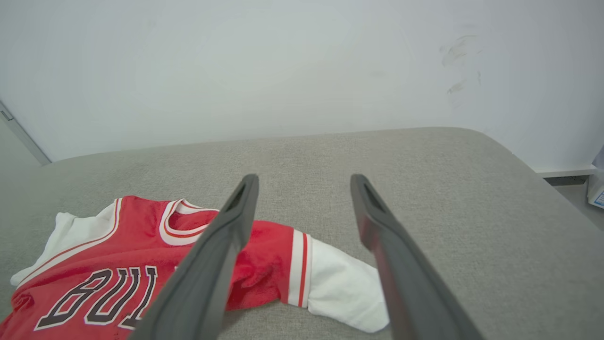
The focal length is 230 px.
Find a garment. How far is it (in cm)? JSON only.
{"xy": [91, 284], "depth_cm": 21.9}
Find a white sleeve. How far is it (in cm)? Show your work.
Position in the image: (345, 294)
Endpoints: (337, 319), (357, 259)
Size in the image = √((357 − 337)² + (319 − 259)²) = 63 px
Actual size ≈ 5.3 cm
Depth = focal length × actual size / size in the image = 230 × 5.3 / 63 = 19.3 cm
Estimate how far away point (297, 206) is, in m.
0.314
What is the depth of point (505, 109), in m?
0.610
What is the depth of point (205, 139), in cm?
72.7
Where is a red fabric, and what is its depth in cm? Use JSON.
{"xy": [135, 251], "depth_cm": 23.6}
